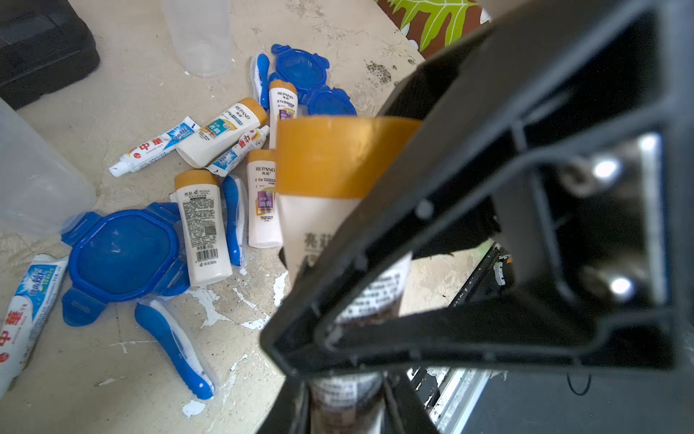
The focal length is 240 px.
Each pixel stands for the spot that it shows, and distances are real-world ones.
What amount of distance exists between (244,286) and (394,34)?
23.51 inches

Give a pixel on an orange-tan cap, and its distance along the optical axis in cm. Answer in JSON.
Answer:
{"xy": [329, 161], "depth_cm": 5.6}

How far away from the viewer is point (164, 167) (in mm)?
288

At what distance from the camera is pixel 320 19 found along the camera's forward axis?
1.619ft

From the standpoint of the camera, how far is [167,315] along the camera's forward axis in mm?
231

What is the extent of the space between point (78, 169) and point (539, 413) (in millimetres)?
626

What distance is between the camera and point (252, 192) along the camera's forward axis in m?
0.288

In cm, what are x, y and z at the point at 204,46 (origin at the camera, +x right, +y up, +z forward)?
(-18.3, 20.5, 31.7)

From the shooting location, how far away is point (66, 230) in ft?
0.769

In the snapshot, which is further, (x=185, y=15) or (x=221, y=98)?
(x=221, y=98)

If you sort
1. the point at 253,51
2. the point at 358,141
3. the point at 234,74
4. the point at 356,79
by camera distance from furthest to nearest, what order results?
the point at 356,79 → the point at 253,51 → the point at 234,74 → the point at 358,141

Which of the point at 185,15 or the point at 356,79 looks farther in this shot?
the point at 356,79

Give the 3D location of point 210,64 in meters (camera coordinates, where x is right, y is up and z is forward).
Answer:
(-0.188, 0.197, 0.342)

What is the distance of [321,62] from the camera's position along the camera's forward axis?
17.32 inches

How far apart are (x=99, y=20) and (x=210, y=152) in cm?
25.4

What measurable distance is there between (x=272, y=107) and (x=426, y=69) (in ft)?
1.017

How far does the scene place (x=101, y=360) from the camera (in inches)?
8.38

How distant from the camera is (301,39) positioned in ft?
1.487
